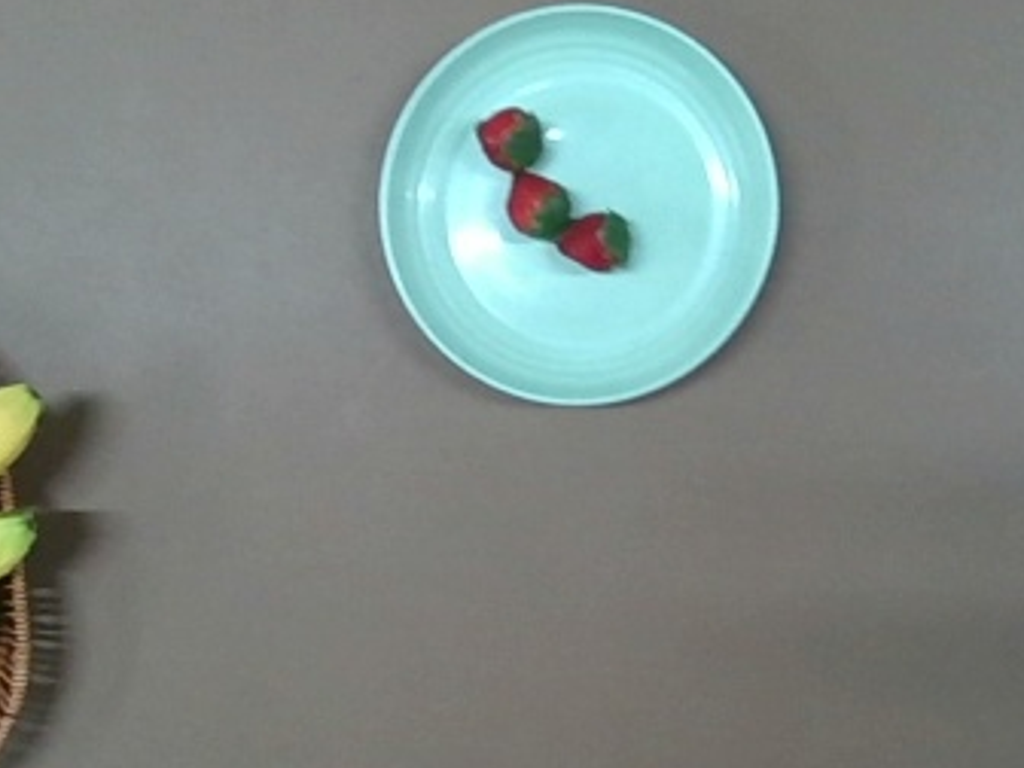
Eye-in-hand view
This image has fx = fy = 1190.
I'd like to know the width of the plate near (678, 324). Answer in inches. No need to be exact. 8 in.
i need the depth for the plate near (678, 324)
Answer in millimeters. 603 mm.
